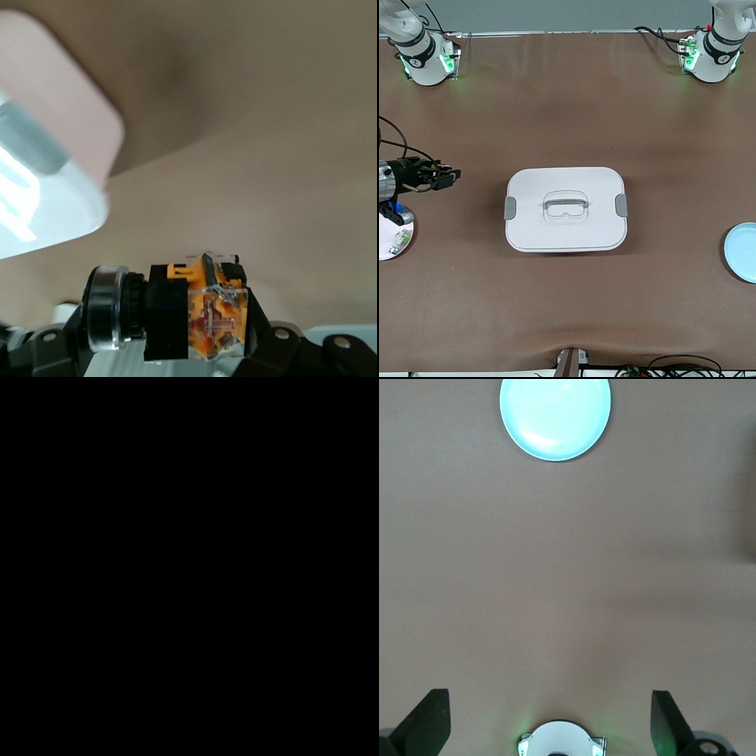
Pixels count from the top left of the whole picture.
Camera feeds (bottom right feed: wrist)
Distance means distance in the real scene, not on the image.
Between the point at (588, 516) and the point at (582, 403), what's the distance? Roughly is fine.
Best guess: 191 millimetres.

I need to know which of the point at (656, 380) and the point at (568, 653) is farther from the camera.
The more distant is the point at (568, 653).

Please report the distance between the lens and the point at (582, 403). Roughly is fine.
584 millimetres or so.

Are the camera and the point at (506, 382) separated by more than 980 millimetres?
nope

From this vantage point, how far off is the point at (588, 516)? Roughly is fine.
About 634 millimetres.

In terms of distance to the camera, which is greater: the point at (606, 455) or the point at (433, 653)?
That would be the point at (433, 653).

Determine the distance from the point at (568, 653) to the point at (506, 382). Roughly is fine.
approx 508 millimetres

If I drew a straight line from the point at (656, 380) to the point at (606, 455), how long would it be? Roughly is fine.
~144 millimetres

